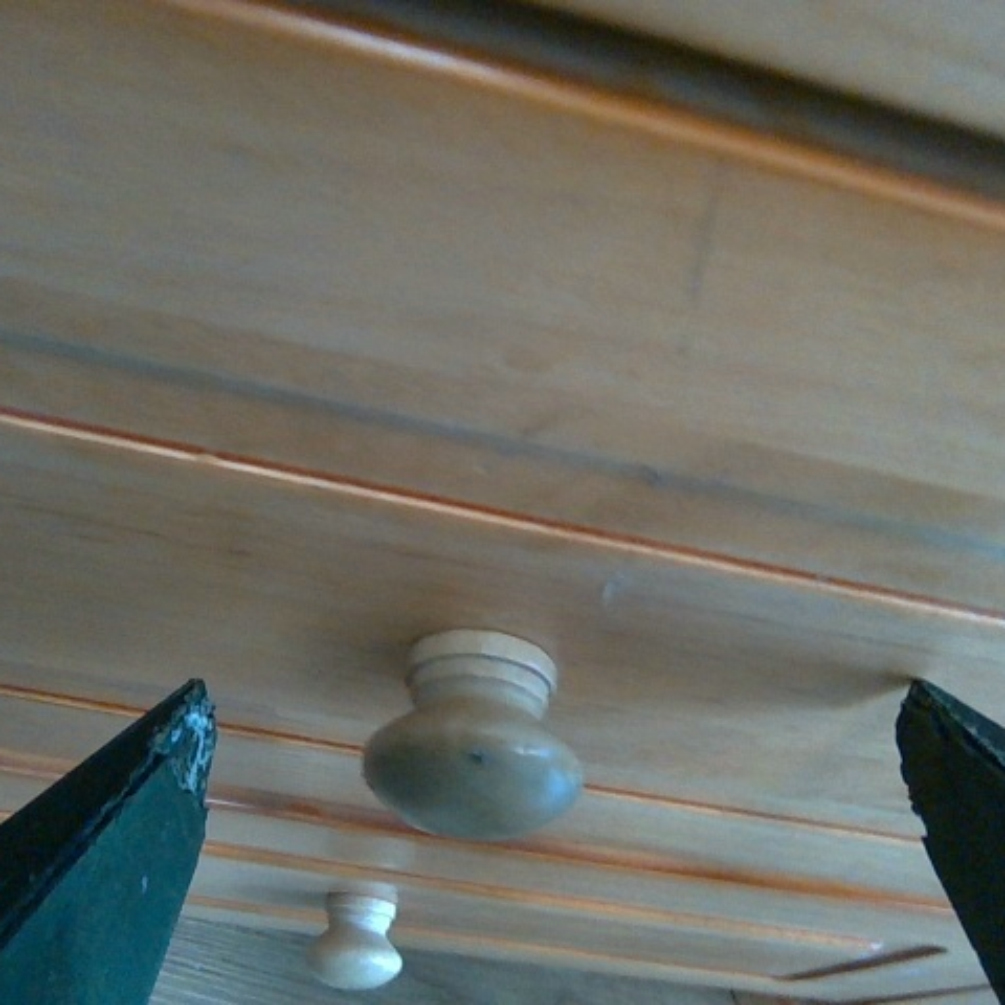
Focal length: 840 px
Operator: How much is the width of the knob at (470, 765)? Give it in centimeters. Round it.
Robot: 2 centimeters
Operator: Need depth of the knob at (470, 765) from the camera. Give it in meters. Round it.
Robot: 0.08 meters
